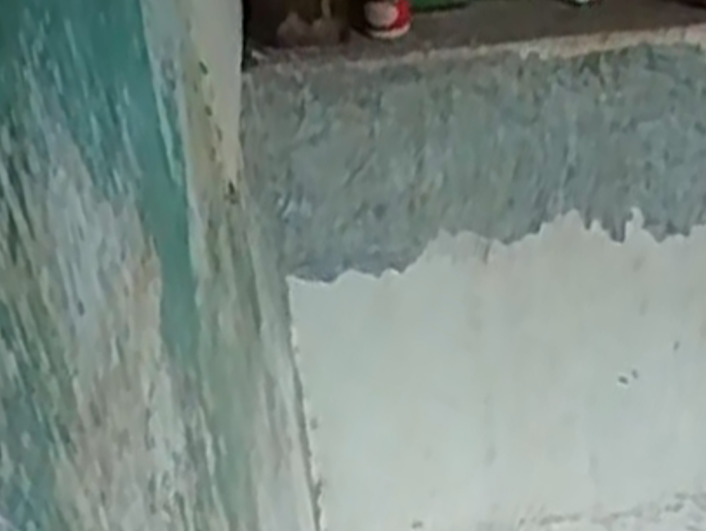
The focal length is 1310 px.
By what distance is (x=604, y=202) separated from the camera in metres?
1.303

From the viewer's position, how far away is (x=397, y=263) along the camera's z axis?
1332 millimetres

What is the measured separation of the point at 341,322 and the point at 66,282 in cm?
89.3

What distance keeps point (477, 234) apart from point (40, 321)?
0.930 meters

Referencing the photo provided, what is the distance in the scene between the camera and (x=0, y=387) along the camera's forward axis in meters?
0.377

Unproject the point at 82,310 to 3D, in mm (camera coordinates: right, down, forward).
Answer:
(-98, 17, 484)

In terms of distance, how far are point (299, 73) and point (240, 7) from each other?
0.078 m

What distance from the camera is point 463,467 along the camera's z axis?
1.473 metres

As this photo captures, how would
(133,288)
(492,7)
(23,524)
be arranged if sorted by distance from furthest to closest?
1. (492,7)
2. (133,288)
3. (23,524)

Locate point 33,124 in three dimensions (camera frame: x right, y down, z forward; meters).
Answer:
(-0.108, -0.047, 0.454)

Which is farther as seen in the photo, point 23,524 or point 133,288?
point 133,288

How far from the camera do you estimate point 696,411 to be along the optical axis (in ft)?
4.834

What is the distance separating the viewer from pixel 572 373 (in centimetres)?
142.9

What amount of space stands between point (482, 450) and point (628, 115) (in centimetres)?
43.0

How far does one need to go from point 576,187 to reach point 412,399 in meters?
0.296

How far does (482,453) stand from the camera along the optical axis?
1.466m

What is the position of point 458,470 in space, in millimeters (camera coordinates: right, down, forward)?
(120, 235, 1479)

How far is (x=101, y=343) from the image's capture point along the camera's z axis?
0.510 m

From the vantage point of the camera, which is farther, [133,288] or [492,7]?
[492,7]

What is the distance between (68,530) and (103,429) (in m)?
0.068

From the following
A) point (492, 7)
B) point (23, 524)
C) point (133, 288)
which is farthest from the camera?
point (492, 7)

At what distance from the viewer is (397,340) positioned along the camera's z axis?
137.6cm
